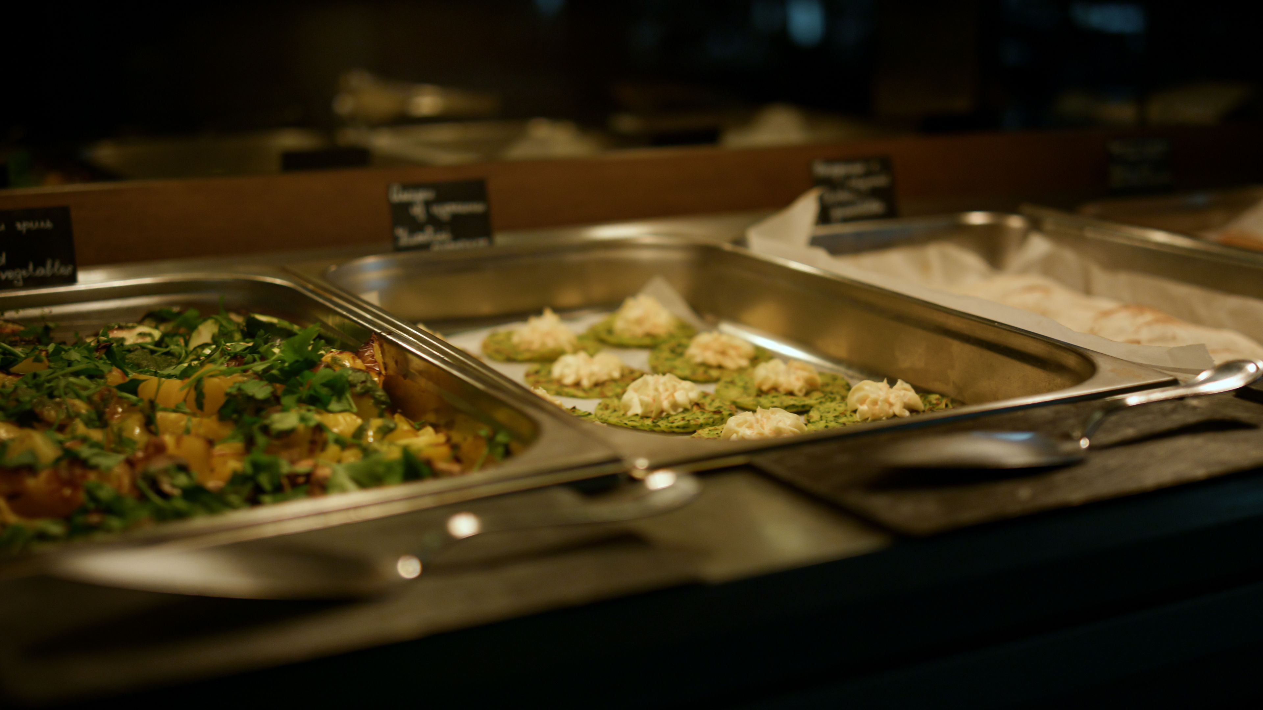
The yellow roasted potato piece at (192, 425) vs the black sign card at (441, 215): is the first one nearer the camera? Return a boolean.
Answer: True
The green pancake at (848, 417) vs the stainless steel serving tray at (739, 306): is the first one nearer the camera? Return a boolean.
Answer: True
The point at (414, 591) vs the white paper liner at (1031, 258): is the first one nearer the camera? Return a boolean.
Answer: True
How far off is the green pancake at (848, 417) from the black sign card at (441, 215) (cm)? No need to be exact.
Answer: Around 32 cm
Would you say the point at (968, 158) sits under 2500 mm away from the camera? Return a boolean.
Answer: True
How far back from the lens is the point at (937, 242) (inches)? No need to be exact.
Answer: Around 36 in
